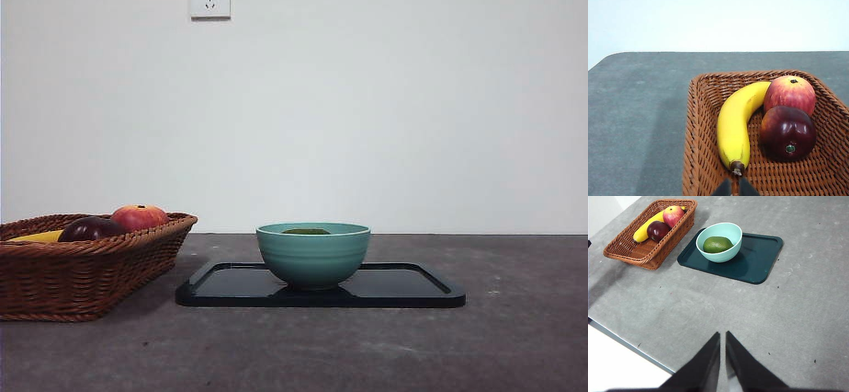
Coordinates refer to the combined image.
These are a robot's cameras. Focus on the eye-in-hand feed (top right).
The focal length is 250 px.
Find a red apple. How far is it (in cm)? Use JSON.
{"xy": [789, 94], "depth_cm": 31.9}
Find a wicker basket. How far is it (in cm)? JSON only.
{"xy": [703, 158], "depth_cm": 24.7}
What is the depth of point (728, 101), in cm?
34.1
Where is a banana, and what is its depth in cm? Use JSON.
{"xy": [734, 125], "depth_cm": 29.1}
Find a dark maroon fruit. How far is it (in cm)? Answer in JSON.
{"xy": [788, 132], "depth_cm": 27.2}
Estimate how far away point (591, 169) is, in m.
0.299
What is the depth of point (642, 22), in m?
0.655
